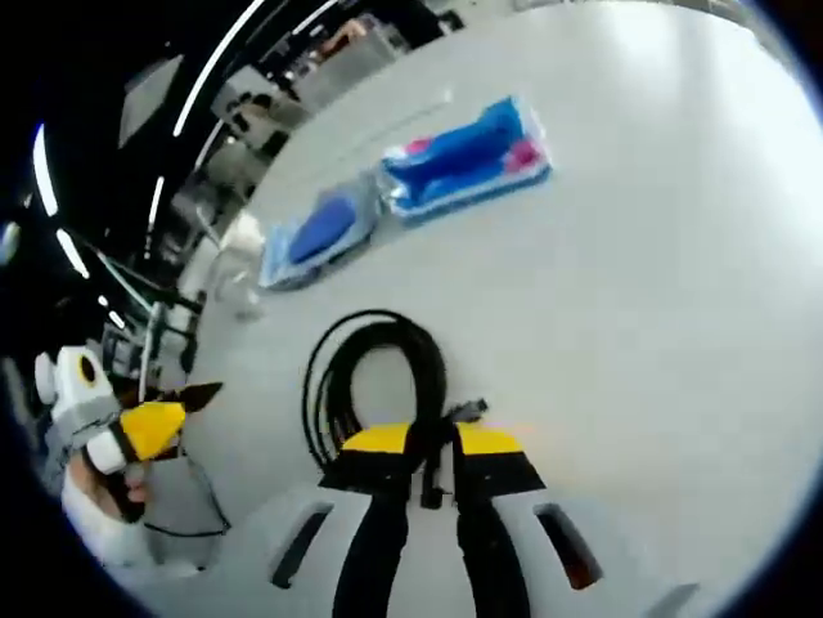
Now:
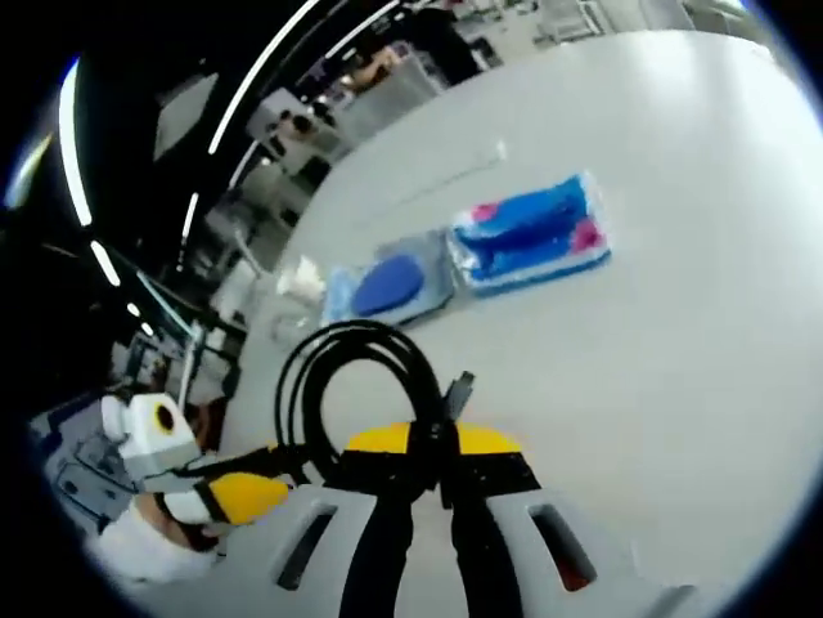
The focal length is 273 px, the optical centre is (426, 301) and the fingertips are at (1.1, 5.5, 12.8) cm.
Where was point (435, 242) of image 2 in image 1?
[366, 180]
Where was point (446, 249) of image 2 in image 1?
[374, 182]
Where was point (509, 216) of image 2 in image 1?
[441, 144]
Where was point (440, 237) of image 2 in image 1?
[371, 175]
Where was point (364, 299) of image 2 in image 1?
[299, 245]
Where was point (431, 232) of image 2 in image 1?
[363, 172]
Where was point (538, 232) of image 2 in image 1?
[469, 155]
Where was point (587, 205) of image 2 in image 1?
[522, 125]
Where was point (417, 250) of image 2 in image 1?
[351, 191]
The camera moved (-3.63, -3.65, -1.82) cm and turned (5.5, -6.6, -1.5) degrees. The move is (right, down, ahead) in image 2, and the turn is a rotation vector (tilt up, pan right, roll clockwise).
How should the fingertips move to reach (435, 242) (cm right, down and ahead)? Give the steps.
Same point in image 1: (366, 180)
Lens distortion: too large to triangulate
Depth: about 29.5 cm
Right of the camera = (x - centre x) * depth / focal length = (435 - 426) * 29.5 / 273 = 1.0 cm
Down from the camera = (y - centre y) * depth / focal length = (242 - 301) * 29.5 / 273 = -6.4 cm
From the fingertips = (right, down, depth) - fingertips = (1.0, -6.4, 29.5) - (1.1, 5.5, 12.8) = (-0.1, -11.9, 16.7) cm
Is that point where the fingertips would close? no
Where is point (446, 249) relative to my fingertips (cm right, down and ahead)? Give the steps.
Same point in image 1: (374, 182)
Lens distortion: too large to triangulate
Depth: about 26.7 cm
Right of the camera = (x - centre x) * depth / focal length = (446 - 426) * 26.7 / 273 = 2.0 cm
Down from the camera = (y - centre y) * depth / focal length = (249 - 301) * 26.7 / 273 = -5.1 cm
From the fingertips = (right, down, depth) - fingertips = (2.0, -5.1, 26.7) - (1.1, 5.5, 12.8) = (0.9, -10.6, 13.9) cm
Is that point where the fingertips would close? no
